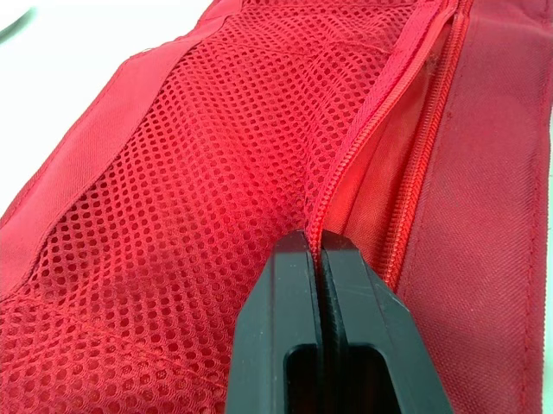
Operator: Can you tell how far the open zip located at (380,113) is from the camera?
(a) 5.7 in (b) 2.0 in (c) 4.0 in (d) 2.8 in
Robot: c
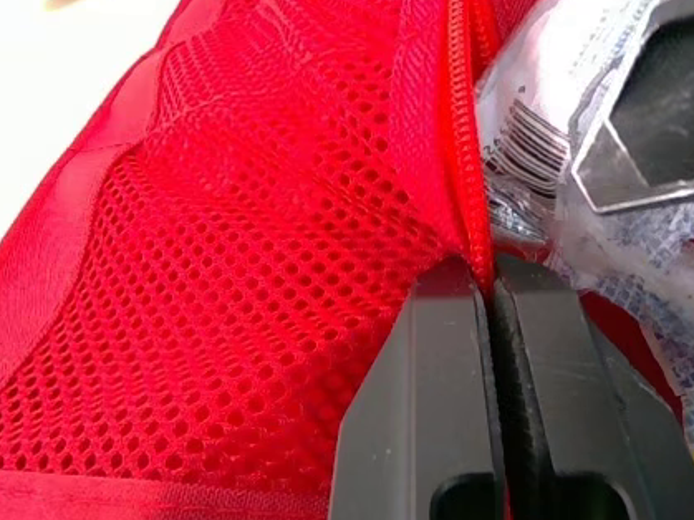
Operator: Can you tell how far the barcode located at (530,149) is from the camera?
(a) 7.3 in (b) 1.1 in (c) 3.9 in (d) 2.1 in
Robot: c
